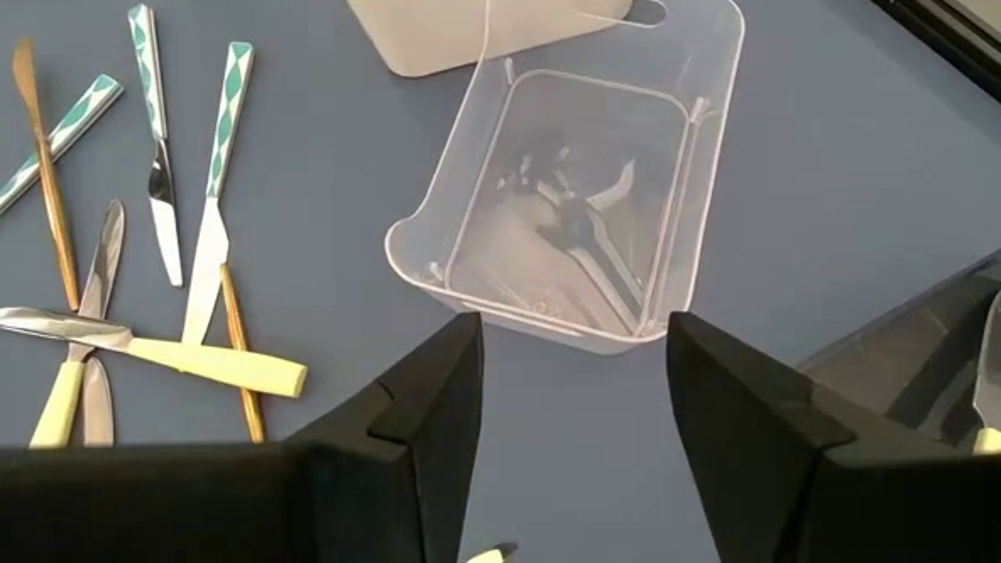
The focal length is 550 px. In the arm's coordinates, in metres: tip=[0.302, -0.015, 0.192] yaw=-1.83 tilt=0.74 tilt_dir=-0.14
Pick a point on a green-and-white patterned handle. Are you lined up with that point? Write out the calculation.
Green-and-white patterned handle: pixel (240, 49)
Going straight down, the gripper lands at: (581, 430)
Gap right in the picture: about -0.231 m
Gap up in the picture: about 0.258 m
Picture right, in the arm's axes = (cos(yaw), sin(yaw)) = (cos(-1.83), sin(-1.83)) = (-0.256, -0.967)
Picture up, in the arm's axes = (-sin(yaw), cos(yaw)) = (0.967, -0.256)
Move = gap right * picture right + gap up * picture up = -0.231 * (-0.256, -0.967) + 0.258 * (0.967, -0.256) = (0.309, 0.157) m
Goal = tip + move = (0.302, -0.015) + (0.309, 0.157) = (0.611, 0.142) m
Length of the move = sqrt(0.309^2 + 0.157^2) = 0.347 m
Lined up (within 0.02 m)? 0.347 >= 0.02, so no
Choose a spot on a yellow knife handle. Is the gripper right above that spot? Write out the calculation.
Yellow knife handle: pixel (244, 369)
Going straight down, the gripper lands at: (581, 430)
Gap right in the picture: about -0.181 m
Gap up in the picture: about 0.031 m
Picture right, in the arm's axes = (cos(yaw), sin(yaw)) = (cos(-1.83), sin(-1.83)) = (-0.256, -0.967)
Picture up, in the arm's axes = (-sin(yaw), cos(yaw)) = (0.967, -0.256)
Move = gap right * picture right + gap up * picture up = -0.181 * (-0.256, -0.967) + 0.031 * (0.967, -0.256) = (0.076, 0.167) m
Goal = tip + move = (0.302, -0.015) + (0.076, 0.167) = (0.378, 0.152) m
Length of the move = sqrt(0.076^2 + 0.167^2) = 0.183 m
Lined up (within 0.02 m)? 0.183 >= 0.02, so no
